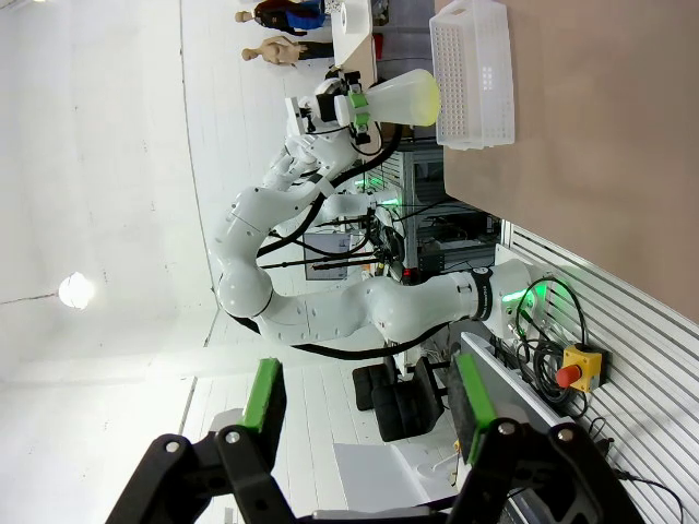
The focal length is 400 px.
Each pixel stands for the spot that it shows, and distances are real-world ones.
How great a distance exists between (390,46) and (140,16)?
3.209m

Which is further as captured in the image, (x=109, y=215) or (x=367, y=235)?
(x=109, y=215)

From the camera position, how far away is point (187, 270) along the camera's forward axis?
4835 mm

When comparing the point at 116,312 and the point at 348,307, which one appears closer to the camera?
the point at 348,307

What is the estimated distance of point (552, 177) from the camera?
564 millimetres

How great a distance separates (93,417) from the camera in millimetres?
2963

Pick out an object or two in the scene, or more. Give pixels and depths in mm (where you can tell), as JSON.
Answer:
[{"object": "basket", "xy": [475, 70]}, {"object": "flask", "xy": [403, 97], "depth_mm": 613}]

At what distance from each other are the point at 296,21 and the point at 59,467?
5.087 meters

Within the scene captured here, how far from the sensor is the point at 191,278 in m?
4.875

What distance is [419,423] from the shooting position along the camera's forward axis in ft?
8.040

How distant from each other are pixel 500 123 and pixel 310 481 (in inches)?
103.46

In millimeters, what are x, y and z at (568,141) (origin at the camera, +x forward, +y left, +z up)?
(508, -324, 186)

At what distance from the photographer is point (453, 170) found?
0.942 meters

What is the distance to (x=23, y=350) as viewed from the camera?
388.2 centimetres

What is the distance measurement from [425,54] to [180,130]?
298.5cm

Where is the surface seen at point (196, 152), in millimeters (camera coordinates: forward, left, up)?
(4443, 1889, 1392)

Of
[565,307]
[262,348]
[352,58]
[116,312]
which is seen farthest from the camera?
[116,312]

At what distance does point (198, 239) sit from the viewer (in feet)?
15.619
